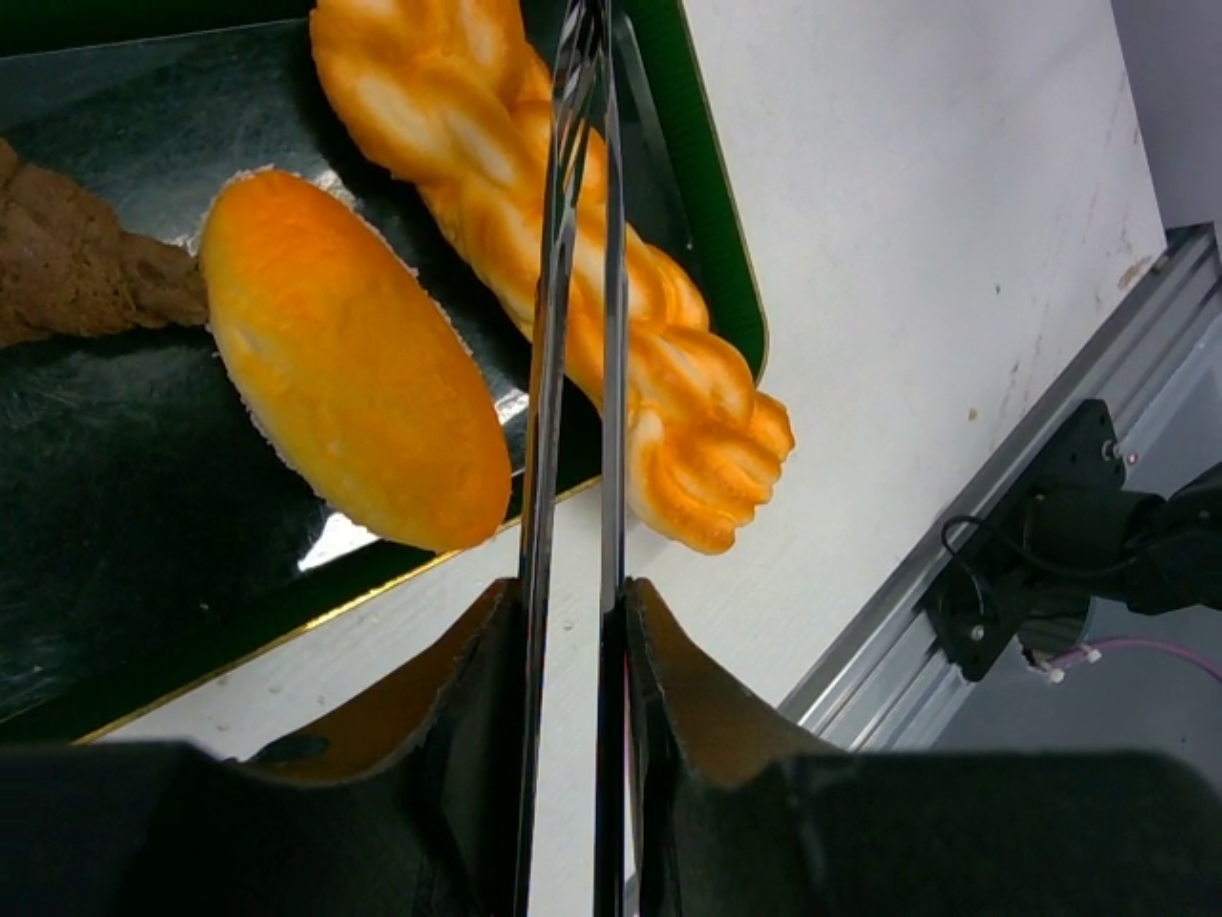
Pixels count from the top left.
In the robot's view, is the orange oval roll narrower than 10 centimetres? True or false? True.
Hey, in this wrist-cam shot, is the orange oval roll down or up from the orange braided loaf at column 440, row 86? down
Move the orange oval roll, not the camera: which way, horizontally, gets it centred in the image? right
